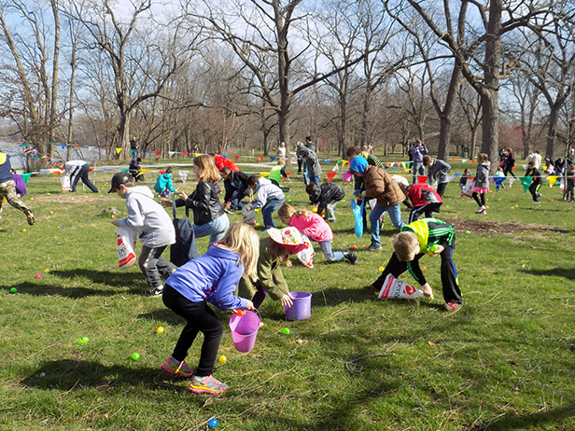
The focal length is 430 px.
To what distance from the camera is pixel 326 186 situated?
9.11 meters

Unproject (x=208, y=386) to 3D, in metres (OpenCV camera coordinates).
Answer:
(-0.66, 1.44, 3.67)

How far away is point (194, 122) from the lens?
48521 mm

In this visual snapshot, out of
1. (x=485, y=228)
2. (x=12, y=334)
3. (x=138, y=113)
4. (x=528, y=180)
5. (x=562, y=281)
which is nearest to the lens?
(x=12, y=334)

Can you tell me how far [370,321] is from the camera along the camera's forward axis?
5.00m

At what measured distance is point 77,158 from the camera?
120 ft

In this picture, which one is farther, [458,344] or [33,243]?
[33,243]

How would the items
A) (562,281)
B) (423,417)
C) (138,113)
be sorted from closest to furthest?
(423,417)
(562,281)
(138,113)

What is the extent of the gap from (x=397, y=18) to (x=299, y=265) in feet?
42.2

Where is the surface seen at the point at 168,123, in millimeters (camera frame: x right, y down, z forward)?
(-13254, -10329, 48731)

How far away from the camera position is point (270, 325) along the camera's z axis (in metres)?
5.03

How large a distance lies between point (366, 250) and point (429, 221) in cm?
319

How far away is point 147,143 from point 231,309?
39650 mm

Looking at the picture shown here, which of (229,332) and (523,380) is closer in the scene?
(523,380)

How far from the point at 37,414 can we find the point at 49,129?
28249mm

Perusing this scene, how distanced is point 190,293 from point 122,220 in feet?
8.27

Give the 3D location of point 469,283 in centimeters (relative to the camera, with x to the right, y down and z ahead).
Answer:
(268, 100, 619)

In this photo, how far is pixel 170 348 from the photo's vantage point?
447cm

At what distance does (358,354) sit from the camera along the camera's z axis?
168 inches

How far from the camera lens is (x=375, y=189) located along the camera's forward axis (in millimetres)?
7611

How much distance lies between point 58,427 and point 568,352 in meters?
4.58

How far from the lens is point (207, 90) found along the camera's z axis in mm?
49260

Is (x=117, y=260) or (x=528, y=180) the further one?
(x=528, y=180)
